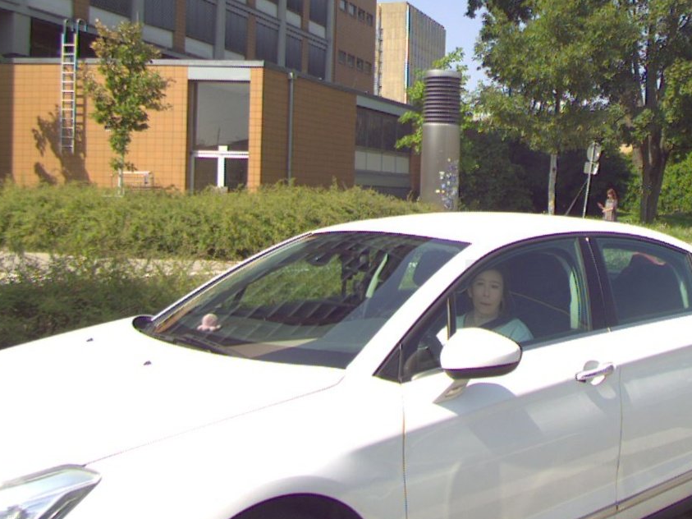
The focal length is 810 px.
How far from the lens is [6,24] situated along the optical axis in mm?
30798

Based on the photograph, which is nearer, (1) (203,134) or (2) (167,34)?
(1) (203,134)

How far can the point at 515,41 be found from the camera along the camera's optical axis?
12154 mm

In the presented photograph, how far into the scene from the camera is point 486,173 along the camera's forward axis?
38.8 m

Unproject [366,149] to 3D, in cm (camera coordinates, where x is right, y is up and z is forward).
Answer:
(82, 409, 3143)

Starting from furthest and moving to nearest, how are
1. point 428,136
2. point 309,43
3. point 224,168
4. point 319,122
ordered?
point 309,43
point 319,122
point 224,168
point 428,136

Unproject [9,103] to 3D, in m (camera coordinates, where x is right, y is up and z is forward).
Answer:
(-10.91, 4.91, 27.07)

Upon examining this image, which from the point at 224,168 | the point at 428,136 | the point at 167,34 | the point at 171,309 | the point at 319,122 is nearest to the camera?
the point at 171,309

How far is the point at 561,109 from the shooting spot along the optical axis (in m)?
12.6

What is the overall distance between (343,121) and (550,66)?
57.7 feet

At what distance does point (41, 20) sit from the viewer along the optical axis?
106ft

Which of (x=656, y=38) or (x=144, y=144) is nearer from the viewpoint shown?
(x=144, y=144)

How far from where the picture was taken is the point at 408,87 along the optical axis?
23779 mm

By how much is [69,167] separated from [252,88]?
670cm

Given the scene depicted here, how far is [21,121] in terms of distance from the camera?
26966 millimetres

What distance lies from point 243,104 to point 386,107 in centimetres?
643

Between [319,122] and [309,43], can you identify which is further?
[309,43]

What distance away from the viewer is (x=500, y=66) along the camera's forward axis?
40.2 ft

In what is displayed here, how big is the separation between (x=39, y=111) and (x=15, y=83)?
1282 millimetres

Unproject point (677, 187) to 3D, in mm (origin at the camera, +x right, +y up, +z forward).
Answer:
(27927, 5795, 66694)

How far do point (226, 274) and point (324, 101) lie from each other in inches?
963

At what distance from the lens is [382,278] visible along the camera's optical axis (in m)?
4.49

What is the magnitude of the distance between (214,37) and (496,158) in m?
16.3
